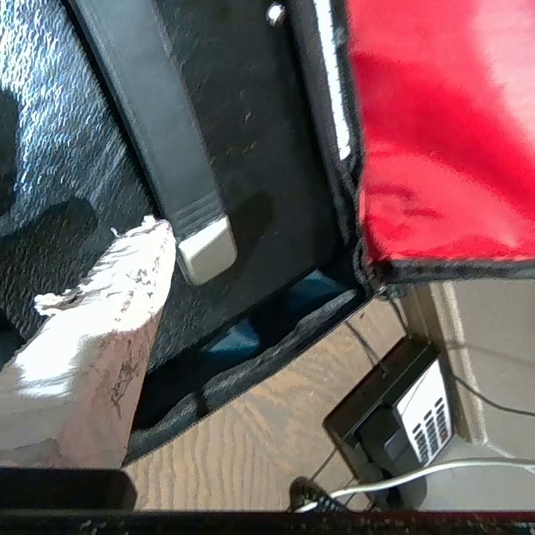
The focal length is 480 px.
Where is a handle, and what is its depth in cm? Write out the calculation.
Position in the image: (163, 140)
Opposite edges: (135, 143), (195, 118)
Size in the image = √((195 − 135)² + (143 − 118)²) = 65 px
Real size ≈ 2.6 cm
Distance from the camera = focal length × real size ÷ size in the image = 480 × 2.6 ÷ 65 = 19.2 cm
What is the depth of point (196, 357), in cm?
23.9
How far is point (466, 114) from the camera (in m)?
0.233
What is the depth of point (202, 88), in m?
0.207
